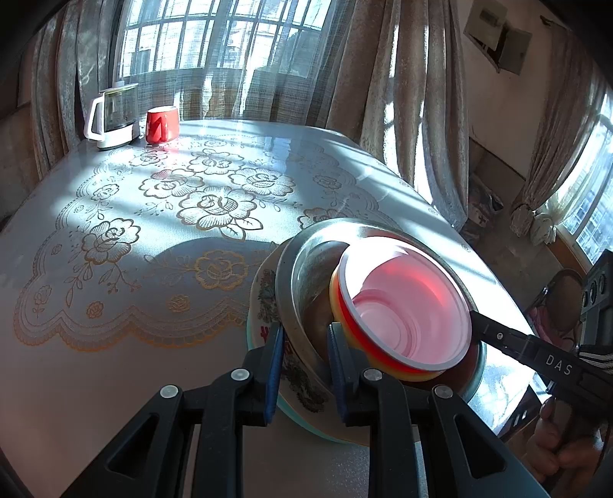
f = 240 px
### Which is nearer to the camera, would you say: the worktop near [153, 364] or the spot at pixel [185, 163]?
the worktop near [153, 364]

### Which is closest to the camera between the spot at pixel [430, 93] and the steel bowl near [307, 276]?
the steel bowl near [307, 276]

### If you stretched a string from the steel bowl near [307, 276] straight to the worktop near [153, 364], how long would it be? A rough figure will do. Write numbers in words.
fourteen centimetres

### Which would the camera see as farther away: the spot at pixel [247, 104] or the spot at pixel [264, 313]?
the spot at pixel [247, 104]

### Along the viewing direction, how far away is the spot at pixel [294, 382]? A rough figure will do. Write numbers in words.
twelve centimetres

